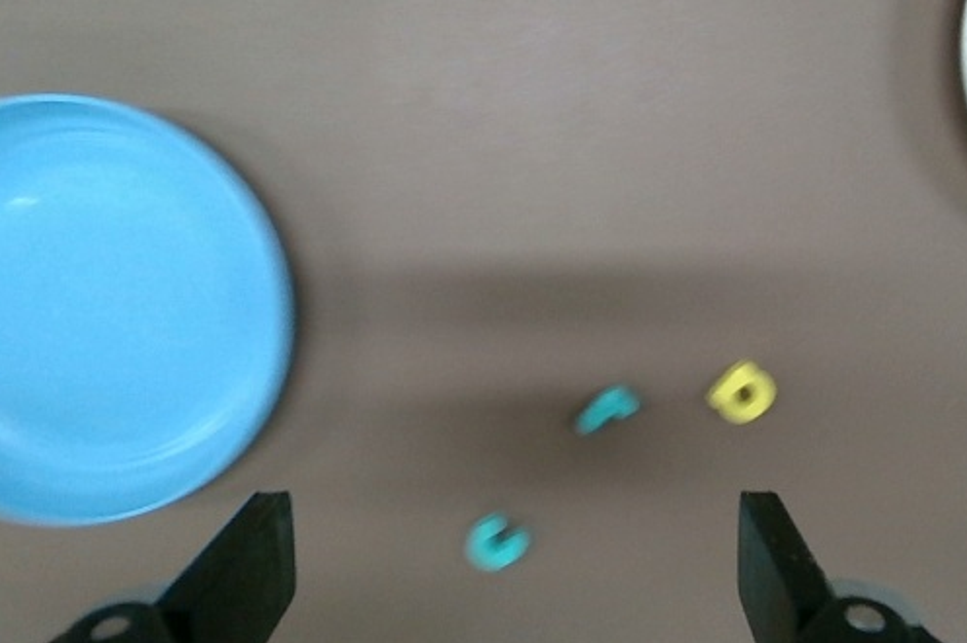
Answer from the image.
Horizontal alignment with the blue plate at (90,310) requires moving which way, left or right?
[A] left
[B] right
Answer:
A
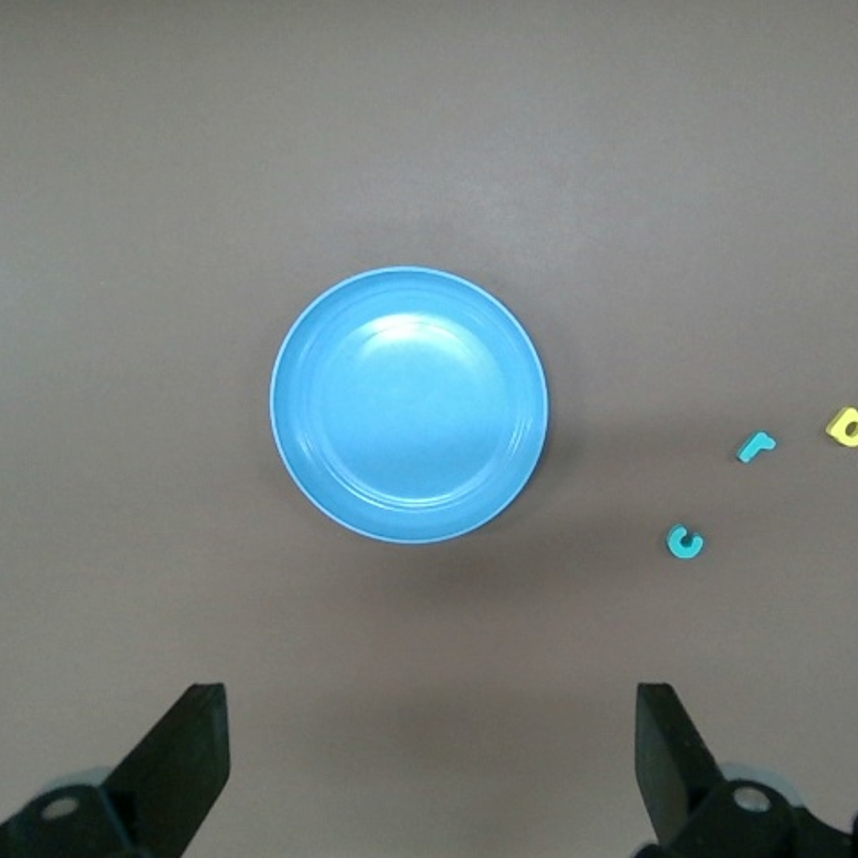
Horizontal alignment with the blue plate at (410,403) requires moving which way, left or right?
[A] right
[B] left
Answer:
B
